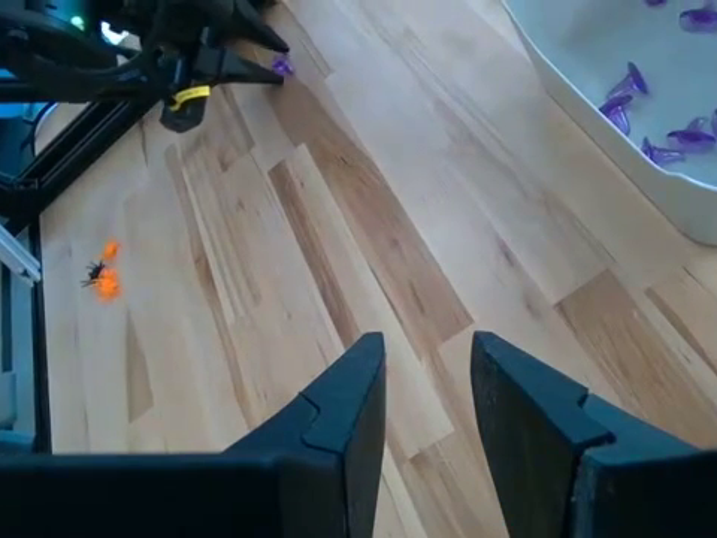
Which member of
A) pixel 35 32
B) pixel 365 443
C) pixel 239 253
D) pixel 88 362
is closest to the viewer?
pixel 365 443

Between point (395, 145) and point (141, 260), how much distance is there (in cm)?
28.8

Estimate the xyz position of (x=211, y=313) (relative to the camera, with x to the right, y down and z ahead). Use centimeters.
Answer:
(-12.5, 3.8, 42.3)

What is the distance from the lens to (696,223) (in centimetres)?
22.8

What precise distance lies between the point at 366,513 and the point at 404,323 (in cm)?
24.9

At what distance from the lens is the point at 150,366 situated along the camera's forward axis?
440mm

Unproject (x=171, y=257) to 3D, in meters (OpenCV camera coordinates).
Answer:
(-0.179, -0.011, 0.476)

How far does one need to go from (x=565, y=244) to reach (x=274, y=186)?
10.10 inches

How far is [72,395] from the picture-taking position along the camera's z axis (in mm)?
484

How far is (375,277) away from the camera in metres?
0.349

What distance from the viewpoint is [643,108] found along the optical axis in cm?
28.2

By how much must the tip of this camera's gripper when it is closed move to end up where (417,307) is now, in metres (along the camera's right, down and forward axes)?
(0.023, 0.007, 0.216)

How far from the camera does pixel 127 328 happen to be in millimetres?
475

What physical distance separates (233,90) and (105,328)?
0.901 feet

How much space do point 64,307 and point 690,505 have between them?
24.06 inches

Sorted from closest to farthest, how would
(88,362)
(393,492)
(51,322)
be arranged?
(393,492) < (88,362) < (51,322)

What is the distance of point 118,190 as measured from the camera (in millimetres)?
567

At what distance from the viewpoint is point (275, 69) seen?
0.490m

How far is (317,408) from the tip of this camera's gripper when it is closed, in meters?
0.045

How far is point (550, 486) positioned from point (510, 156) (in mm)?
292

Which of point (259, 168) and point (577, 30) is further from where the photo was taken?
point (259, 168)

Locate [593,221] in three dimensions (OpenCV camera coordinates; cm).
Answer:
(14.1, -2.8, 28.1)

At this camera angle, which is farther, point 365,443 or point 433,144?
point 433,144

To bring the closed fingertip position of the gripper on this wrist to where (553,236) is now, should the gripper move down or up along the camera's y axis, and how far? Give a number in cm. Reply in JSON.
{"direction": "up", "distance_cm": 3.9}

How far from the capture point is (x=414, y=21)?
0.416 m

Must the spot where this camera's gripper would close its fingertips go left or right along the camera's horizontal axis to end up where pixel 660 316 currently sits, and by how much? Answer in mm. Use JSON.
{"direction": "right", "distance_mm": 144}

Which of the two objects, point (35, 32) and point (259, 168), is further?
point (259, 168)
